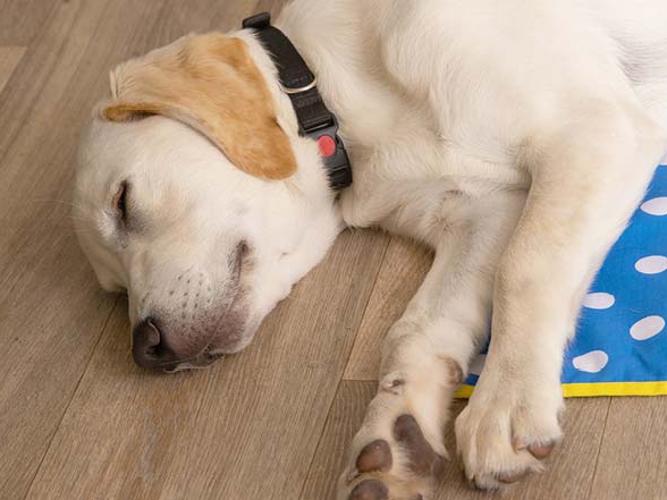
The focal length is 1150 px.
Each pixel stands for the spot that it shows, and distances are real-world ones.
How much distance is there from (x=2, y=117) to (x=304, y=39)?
3.79 feet

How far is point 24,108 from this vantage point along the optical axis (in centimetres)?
323

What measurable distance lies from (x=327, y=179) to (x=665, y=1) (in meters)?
0.82

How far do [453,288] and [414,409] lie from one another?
1.06 feet

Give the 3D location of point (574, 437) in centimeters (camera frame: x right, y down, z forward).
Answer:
(42, 32, 198)

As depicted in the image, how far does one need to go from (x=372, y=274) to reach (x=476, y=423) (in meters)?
0.60

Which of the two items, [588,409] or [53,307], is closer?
[588,409]

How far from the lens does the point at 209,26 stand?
3.28 metres

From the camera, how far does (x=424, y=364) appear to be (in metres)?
2.11

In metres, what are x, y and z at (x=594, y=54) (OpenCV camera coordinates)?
(0.53, -0.40, 2.33)

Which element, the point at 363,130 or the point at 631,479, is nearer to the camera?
the point at 631,479

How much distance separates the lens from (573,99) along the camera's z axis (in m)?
2.23

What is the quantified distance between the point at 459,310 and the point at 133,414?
2.26ft

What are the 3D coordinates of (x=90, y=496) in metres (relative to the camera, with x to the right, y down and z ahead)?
(-0.46, 0.47, 2.17)

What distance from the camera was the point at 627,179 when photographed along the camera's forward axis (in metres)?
2.20

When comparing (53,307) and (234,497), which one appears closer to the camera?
(234,497)

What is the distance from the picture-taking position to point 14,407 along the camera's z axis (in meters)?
2.40

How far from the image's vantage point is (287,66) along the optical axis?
2421 millimetres

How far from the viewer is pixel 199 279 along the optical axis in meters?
2.23

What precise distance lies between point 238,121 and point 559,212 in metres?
0.66

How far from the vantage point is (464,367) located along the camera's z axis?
7.02 feet
